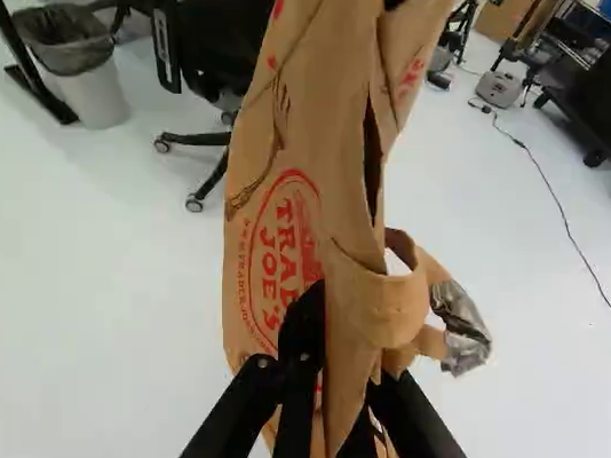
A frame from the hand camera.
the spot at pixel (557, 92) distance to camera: 2.22 m
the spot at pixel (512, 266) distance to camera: 1.23 m
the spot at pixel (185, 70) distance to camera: 0.80 m
